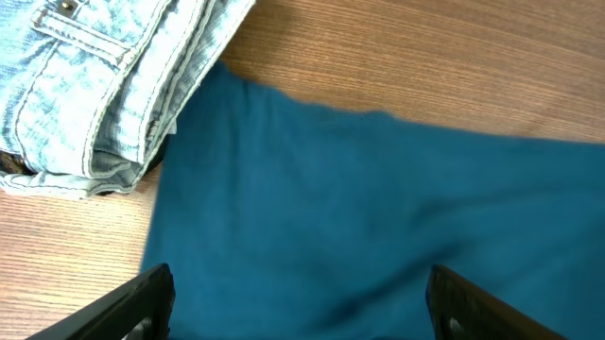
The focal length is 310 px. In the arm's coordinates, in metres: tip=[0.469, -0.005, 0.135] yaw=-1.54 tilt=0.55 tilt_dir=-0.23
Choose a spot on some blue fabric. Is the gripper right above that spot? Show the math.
Blue fabric: pixel (322, 198)
Going straight down, the gripper lands at: (271, 227)
Gap right in the image ~ 0.041 m
Gap up in the image ~ 0.023 m
Image right, in the arm's axes = (cos(yaw), sin(yaw)) = (cos(-1.54), sin(-1.54)) = (0.031, -1.000)
Image up, in the arm's axes = (-sin(yaw), cos(yaw)) = (1.000, 0.031)
Move = gap right * image right + gap up * image up = 0.041 * (0.031, -1.000) + 0.023 * (1.000, 0.031) = (0.024, -0.040) m
Target = tip + move = (0.469, -0.005) + (0.024, -0.040) = (0.493, -0.045) m
Length of the move = sqrt(0.024**2 + (-0.040)**2) = 0.047 m
Lined up (within 0.02 m)? 0.047 >= 0.02, so no
